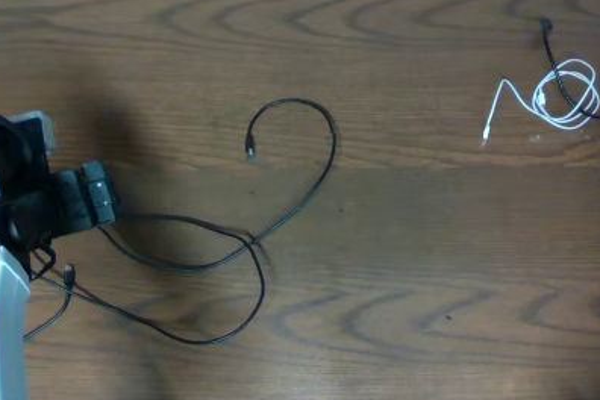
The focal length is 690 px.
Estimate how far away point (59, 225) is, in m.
0.707
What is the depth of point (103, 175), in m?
0.728
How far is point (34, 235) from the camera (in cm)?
59.0
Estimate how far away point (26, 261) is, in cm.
56.5
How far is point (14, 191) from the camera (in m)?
0.664
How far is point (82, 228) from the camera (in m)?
0.714
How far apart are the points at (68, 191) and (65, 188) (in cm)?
0.4
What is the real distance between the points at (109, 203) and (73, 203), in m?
0.037
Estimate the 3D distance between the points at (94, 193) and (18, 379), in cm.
27.8
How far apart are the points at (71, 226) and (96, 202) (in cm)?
3.6
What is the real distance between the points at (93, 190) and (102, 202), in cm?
1.6
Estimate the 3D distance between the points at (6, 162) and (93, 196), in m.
0.118
